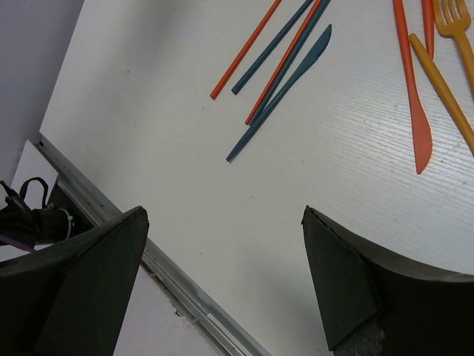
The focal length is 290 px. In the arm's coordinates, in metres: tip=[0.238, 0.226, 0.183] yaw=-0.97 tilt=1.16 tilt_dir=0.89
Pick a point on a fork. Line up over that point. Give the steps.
Fork: pixel (453, 25)
Spot straight below the gripper: (323, 225)
Error right in the picture ~ 0.124 m
Error up in the picture ~ 0.168 m
Picture right, in the arm's axes = (cos(yaw), sin(yaw)) = (cos(-0.97), sin(-0.97)) = (0.565, -0.825)
Picture up, in the arm's axes = (-sin(yaw), cos(yaw)) = (0.825, 0.565)
Move = error right * picture right + error up * picture up = 0.124 * (0.565, -0.825) + 0.168 * (0.825, 0.565) = (0.209, -0.007) m
Target = tip + move = (0.238, 0.226) + (0.209, -0.007) = (0.447, 0.219) m
Distance to move = sqrt(0.209**2 + (-0.007)**2) = 0.209 m
Lined up already (within 0.02 m)? 0.209 >= 0.02, so no
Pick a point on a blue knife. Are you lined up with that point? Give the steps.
Blue knife: pixel (320, 46)
Spot straight below the gripper: (323, 225)
Error right in the picture ~ 0.009 m
Error up in the picture ~ 0.192 m
Picture right, in the arm's axes = (cos(yaw), sin(yaw)) = (cos(-0.97), sin(-0.97)) = (0.565, -0.825)
Picture up, in the arm's axes = (-sin(yaw), cos(yaw)) = (0.825, 0.565)
Move = error right * picture right + error up * picture up = 0.009 * (0.565, -0.825) + 0.192 * (0.825, 0.565) = (0.163, 0.101) m
Target = tip + move = (0.238, 0.226) + (0.163, 0.101) = (0.401, 0.327) m
Distance to move = sqrt(0.163**2 + 0.101**2) = 0.192 m
Lined up (within 0.02 m)? 0.192 >= 0.02, so no
